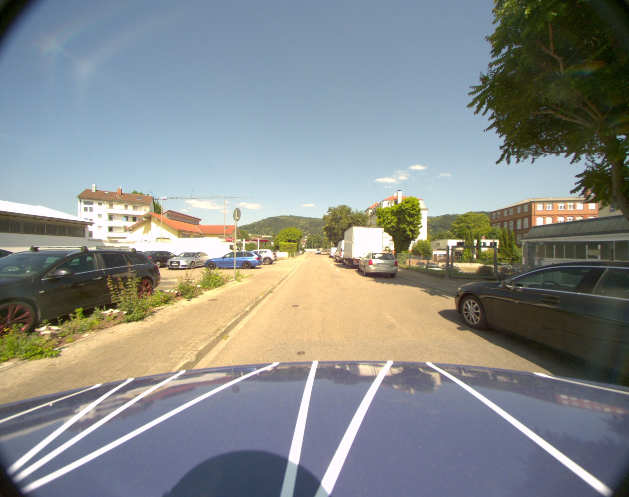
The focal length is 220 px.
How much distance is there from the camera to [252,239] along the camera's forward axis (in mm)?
69577

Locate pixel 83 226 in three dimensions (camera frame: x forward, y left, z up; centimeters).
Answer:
(1754, 1843, 198)

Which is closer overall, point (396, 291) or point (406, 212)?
point (396, 291)

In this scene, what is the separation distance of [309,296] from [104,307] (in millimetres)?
5932

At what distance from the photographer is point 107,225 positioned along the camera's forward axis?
5193 cm

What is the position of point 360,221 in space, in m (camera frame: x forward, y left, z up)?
(40.47, -8.23, 5.37)

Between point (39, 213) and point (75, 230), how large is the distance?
6.93ft

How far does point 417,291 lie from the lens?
33.2ft

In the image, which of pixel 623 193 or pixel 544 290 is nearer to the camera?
pixel 544 290

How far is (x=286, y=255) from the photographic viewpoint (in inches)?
1442

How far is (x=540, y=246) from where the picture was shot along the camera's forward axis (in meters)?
30.5

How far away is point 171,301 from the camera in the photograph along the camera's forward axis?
587 centimetres

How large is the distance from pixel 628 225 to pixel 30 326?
13.9 m

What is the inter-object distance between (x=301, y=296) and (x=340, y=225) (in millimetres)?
46143

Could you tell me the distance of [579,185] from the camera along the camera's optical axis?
7.38 meters

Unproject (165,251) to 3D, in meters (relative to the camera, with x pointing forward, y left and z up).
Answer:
(22.33, 15.14, 0.00)

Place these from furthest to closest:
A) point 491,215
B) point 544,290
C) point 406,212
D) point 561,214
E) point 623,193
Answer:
1. point 491,215
2. point 561,214
3. point 406,212
4. point 623,193
5. point 544,290

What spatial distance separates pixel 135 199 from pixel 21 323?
67.4 meters

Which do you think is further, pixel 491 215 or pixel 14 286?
pixel 491 215

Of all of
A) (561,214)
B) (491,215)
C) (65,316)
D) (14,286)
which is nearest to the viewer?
(14,286)

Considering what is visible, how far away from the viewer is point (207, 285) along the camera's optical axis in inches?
308

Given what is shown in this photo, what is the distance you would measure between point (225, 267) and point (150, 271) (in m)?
10.8

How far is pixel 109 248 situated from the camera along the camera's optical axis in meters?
19.7
